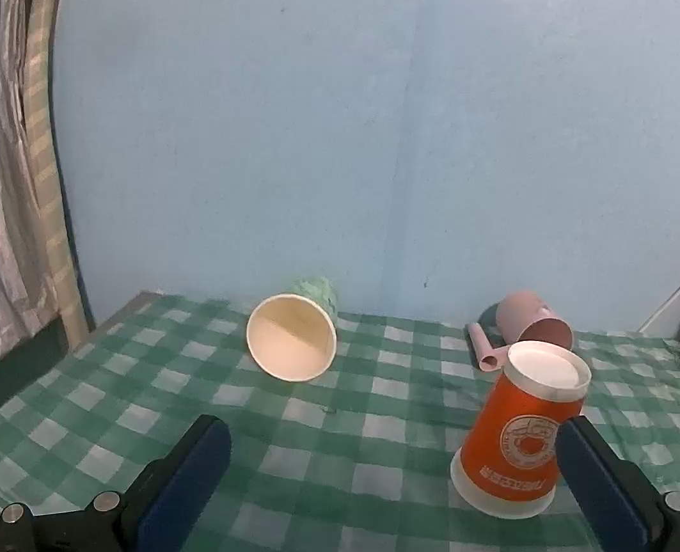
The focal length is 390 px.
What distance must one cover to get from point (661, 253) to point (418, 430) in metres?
0.481

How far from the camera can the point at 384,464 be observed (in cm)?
27.4

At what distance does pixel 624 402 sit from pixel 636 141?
0.354m

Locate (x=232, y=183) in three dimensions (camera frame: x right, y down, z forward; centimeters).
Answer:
(-14.0, -11.9, 48.8)

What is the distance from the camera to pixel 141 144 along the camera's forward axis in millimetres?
479

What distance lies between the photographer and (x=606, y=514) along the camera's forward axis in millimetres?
61

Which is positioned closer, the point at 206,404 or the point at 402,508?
the point at 402,508

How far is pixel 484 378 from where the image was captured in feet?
1.287

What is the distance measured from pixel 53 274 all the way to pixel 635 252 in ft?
2.798

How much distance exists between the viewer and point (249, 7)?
1.340 ft

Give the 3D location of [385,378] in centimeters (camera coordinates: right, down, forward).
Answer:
(4.5, 10.4, 38.6)

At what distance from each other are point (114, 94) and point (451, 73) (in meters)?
0.460

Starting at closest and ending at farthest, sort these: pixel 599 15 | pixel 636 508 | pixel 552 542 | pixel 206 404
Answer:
pixel 636 508 → pixel 552 542 → pixel 206 404 → pixel 599 15

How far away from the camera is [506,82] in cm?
41.1

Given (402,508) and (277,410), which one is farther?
(277,410)

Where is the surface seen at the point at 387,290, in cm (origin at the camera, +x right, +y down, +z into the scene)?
(6.3, 1.8, 51.7)

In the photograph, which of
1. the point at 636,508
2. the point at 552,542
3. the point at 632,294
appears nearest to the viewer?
the point at 636,508

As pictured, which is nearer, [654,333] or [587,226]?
[587,226]

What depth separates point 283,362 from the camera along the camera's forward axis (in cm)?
38.3

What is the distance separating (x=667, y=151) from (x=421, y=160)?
1.230 ft

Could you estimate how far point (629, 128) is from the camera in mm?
403

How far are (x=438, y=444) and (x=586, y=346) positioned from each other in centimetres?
31.9

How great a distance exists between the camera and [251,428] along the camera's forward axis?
30.2cm
